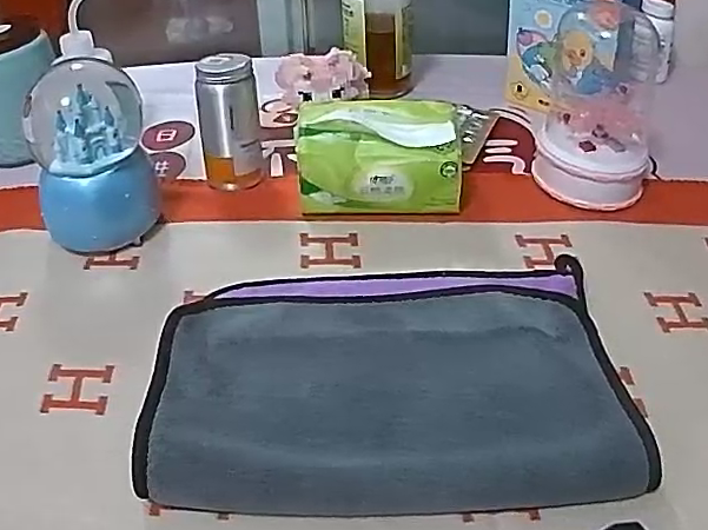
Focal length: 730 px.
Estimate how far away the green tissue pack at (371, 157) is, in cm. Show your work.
Real size ≈ 13.2 cm
Edges: (295, 157), (460, 157)
Apparent size = 460 - 295 = 165 px
Distance = focal length · real size / apparent size = 730 · 13.2 / 165 = 58.4 cm
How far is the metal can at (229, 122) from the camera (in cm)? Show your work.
Real size ≈ 12.0 cm
Edges: (219, 54), (239, 187)
Apparent size = √((239 - 219)² + (187 - 54)²) = 134 px
Distance = focal length · real size / apparent size = 730 · 12.0 / 134 = 65.4 cm
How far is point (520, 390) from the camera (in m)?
0.43
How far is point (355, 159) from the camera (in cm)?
56.5
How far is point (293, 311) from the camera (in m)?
0.50
